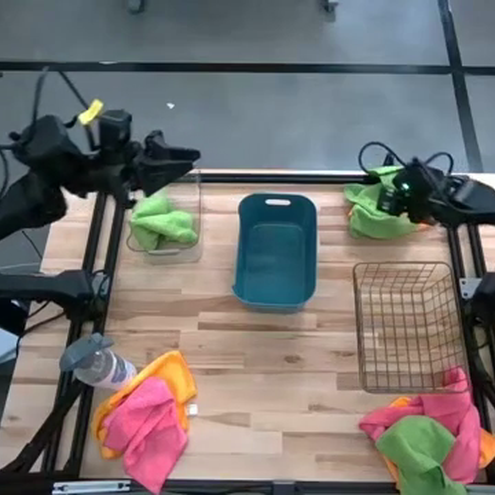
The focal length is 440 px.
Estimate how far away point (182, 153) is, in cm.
65.5
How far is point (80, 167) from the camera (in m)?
0.637
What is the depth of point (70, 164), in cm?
60.5
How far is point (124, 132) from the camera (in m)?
0.620
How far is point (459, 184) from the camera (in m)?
0.779
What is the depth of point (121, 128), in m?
0.606
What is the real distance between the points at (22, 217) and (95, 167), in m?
0.132
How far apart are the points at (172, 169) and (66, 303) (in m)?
0.462
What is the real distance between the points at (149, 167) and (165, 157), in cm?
6.7
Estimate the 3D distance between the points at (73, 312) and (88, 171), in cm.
41.8
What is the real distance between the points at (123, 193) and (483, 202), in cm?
58.1
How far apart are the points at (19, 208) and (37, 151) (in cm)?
11.9
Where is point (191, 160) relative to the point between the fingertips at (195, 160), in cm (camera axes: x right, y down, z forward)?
-1.0, -0.4, 2.1
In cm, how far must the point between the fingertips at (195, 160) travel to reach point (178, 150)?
3.9
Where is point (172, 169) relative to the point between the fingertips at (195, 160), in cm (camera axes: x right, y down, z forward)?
-2.9, 1.8, -2.2
